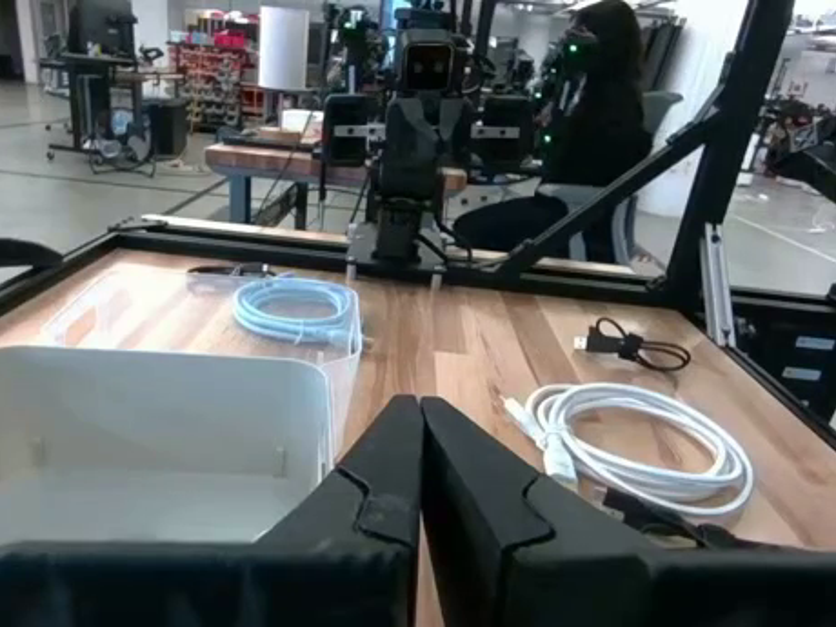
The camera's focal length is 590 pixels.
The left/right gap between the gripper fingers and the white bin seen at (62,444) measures 7.6 inches to the left.
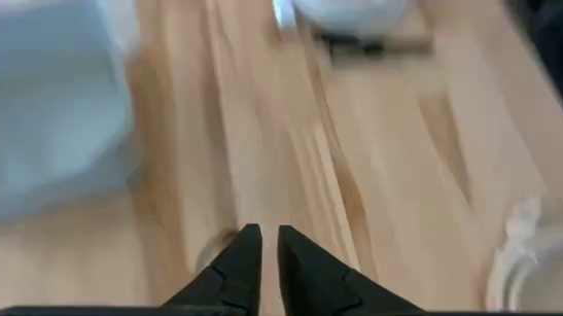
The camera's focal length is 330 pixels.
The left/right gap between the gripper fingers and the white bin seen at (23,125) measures 8.1 inches to the left.
